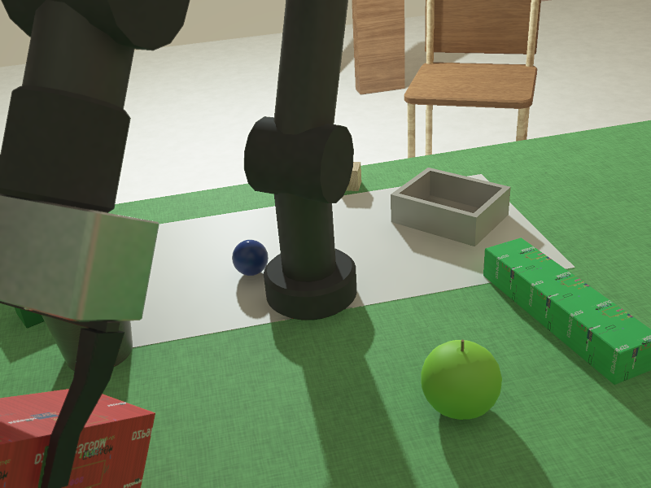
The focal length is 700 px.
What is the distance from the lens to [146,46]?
391 mm

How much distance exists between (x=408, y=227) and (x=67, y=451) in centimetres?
54.1

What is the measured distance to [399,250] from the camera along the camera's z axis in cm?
80.1

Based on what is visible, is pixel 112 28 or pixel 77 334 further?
pixel 77 334

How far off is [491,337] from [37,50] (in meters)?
0.46

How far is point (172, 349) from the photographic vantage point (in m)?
0.67

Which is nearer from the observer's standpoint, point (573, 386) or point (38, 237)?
point (38, 237)

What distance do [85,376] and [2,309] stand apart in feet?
1.45

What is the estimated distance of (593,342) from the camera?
0.60m

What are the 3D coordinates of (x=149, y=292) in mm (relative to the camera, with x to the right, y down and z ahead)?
(-191, 52, 760)

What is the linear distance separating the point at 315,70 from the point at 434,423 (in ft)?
1.04

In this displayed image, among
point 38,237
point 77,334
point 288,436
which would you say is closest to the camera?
point 38,237

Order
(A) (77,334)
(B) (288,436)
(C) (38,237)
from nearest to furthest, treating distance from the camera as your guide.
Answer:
(C) (38,237)
(B) (288,436)
(A) (77,334)

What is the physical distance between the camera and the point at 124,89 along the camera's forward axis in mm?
399

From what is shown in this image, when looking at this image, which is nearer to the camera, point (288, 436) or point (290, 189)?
point (288, 436)

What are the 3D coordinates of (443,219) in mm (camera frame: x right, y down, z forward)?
(137, -29, 809)

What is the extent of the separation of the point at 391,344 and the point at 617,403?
200mm

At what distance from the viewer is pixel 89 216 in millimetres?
352

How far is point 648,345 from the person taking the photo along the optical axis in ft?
1.92

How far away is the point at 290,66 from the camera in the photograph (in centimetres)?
62.1

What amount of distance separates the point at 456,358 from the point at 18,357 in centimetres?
42.1

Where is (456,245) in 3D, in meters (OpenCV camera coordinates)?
(0.151, 0.001, 0.804)

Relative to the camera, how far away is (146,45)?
1.280 ft
